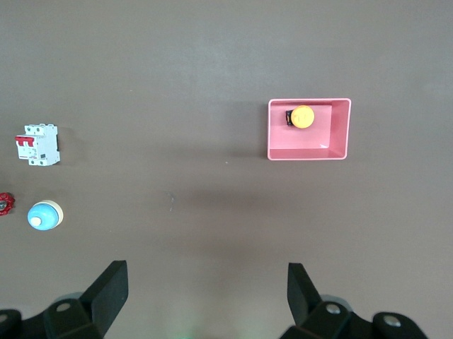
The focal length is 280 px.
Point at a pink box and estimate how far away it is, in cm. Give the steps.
Pixel: (321, 141)
Opposite edges: (267, 129), (348, 129)
Span in pixels = 348 - 267 = 81 px
Physical span ≈ 15.1 cm
Depth = focal length × physical span / span in pixels = 280 × 15.1 / 81 = 52.2 cm
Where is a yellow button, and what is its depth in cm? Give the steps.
Pixel: (302, 116)
Opposite edges: (302, 105), (302, 128)
Span in pixels = 128 - 105 = 23 px
Physical span ≈ 3.9 cm
Depth = focal length × physical span / span in pixels = 280 × 3.9 / 23 = 47.5 cm
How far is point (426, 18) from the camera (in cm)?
50.6
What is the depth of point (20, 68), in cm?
53.0
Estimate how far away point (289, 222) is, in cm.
60.4
